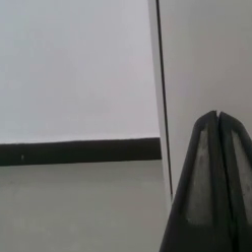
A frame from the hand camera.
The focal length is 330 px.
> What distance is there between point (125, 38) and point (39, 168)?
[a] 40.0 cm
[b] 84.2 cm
a
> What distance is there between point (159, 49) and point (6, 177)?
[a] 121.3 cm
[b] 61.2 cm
b
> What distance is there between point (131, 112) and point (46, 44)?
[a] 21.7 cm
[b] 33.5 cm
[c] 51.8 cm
a
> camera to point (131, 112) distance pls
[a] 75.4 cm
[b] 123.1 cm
a
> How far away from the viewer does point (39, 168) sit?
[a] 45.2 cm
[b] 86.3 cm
b
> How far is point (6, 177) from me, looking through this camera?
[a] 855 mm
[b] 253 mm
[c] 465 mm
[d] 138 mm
a
